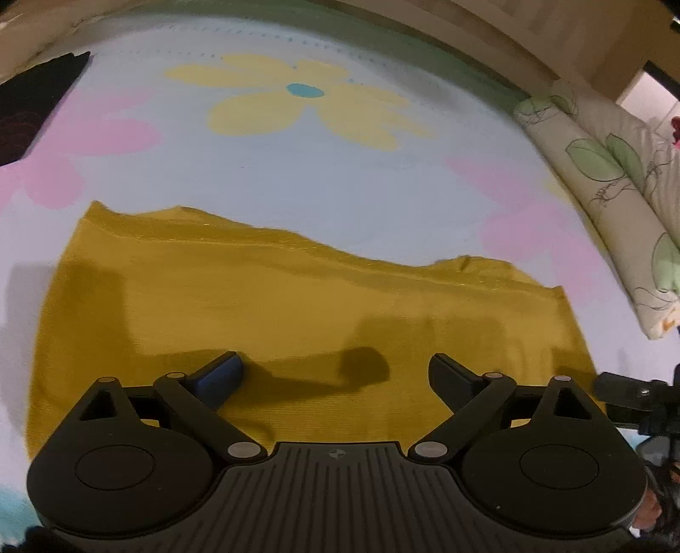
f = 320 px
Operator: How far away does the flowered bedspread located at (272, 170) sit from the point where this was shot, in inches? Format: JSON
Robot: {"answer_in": 9.6}
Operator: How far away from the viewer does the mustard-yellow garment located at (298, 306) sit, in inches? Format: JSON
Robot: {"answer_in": 7.1}
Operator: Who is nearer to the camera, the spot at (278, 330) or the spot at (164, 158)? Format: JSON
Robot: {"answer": "spot at (278, 330)"}
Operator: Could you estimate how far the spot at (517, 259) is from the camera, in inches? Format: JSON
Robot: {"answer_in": 11.7}
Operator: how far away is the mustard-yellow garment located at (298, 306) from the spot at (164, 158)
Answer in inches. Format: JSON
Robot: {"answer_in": 6.6}
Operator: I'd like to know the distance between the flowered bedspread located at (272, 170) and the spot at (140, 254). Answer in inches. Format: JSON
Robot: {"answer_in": 5.1}
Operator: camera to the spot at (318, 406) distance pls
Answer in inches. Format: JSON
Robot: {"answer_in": 6.1}
